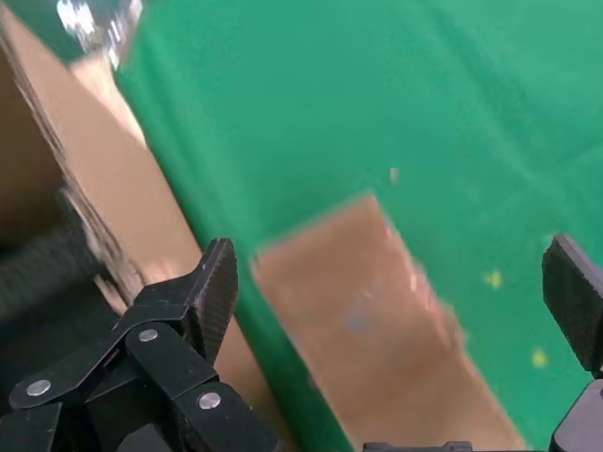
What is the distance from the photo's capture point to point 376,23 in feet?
1.35

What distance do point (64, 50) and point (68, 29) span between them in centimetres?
1.8

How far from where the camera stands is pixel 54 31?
419 mm

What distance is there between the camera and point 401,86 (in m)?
0.41

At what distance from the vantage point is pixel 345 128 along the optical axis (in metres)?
0.40

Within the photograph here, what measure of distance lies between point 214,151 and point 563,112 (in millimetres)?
304

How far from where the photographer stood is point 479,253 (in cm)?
38.9

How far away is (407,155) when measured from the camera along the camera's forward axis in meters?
0.40

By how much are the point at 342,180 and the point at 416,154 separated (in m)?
0.07

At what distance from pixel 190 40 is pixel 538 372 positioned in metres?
0.40

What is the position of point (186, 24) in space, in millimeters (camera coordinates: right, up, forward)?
(-95, 168, 415)

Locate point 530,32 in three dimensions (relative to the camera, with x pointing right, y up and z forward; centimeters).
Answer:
(20.4, 17.4, 40.8)

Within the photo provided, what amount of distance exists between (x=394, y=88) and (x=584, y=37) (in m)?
0.18

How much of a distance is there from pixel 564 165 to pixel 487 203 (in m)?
0.08

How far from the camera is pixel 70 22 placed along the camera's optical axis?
419 millimetres

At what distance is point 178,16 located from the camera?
16.36 inches

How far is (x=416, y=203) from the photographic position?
0.40 m

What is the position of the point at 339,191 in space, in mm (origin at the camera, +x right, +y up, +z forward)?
(32, 28, 398)
